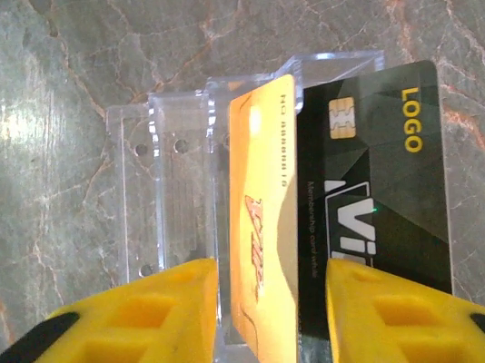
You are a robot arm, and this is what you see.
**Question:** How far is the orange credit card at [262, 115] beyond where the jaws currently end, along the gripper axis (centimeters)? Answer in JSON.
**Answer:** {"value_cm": 3.8}

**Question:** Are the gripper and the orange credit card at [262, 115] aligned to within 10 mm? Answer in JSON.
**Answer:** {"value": false}

